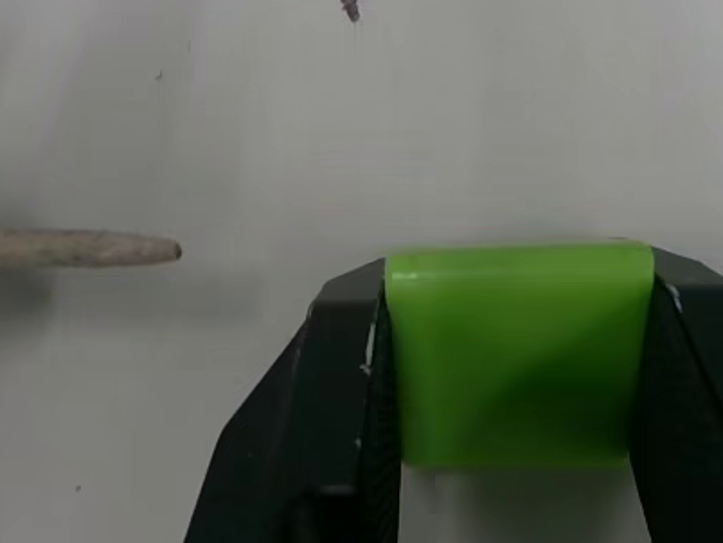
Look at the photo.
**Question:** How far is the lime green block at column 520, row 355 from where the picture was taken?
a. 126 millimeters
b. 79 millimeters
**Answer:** b. 79 millimeters

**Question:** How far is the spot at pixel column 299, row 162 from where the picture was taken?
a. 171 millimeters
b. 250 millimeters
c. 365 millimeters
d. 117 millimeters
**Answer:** d. 117 millimeters

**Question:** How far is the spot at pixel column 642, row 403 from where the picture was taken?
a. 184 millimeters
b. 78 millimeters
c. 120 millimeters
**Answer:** b. 78 millimeters

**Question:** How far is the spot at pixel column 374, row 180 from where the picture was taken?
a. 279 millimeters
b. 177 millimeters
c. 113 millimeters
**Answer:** c. 113 millimeters

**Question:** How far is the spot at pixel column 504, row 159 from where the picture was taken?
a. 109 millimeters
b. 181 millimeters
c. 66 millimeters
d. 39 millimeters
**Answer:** a. 109 millimeters

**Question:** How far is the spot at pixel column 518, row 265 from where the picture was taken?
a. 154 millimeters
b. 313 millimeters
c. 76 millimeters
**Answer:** c. 76 millimeters

